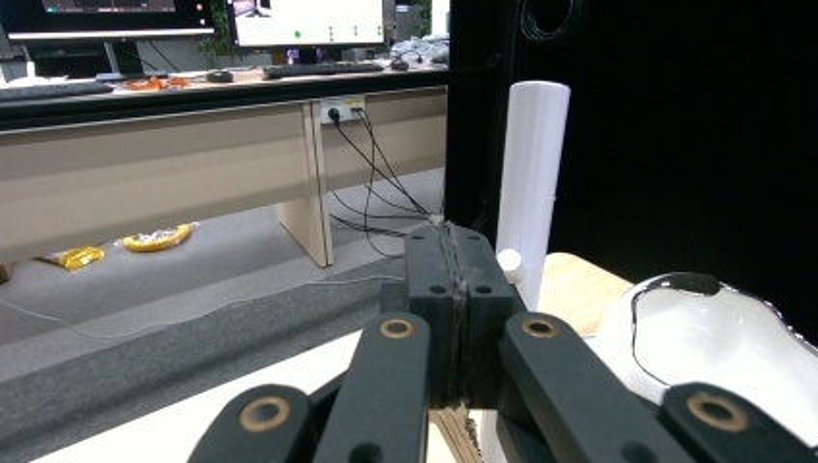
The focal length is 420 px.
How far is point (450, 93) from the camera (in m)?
1.265
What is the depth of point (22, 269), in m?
1.785
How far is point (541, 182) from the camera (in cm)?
15.3
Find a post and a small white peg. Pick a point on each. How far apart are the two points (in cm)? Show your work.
Post: at (531, 164), depth ≈ 15.0 cm
Small white peg: at (508, 263), depth ≈ 10.4 cm
Offset in the image plane ≈ 3.7 cm
Depth offset = 15.0 - 10.4 = 4.6 cm
Total distance = sqrt(offset in the image plane^2 + depth offset^2) = sqrt(3.7^2 + 4.6^2) = 5.9 cm
